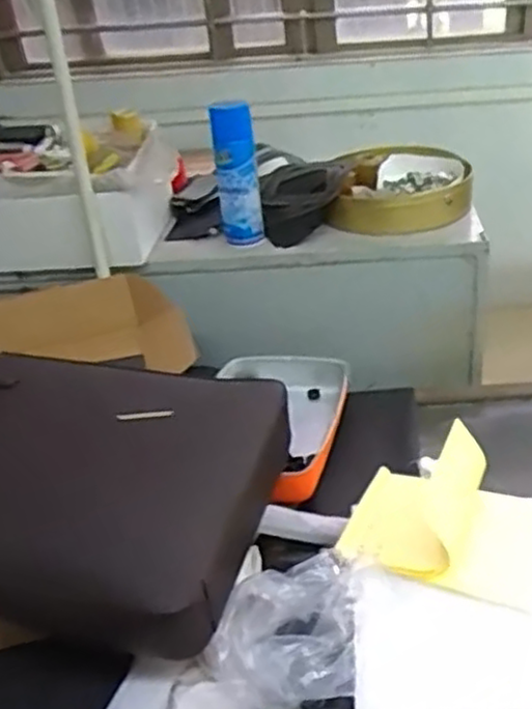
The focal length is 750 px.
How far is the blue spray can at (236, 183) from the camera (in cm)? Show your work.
Edge pixels: (229, 100), (245, 246)
Real size ≈ 23.5 cm
Size in pixels = √((245 − 229)² + (246 − 100)²) = 147 px
Distance = focal length × real size ÷ size in pixels = 750 × 23.5 ÷ 147 = 119.9 cm
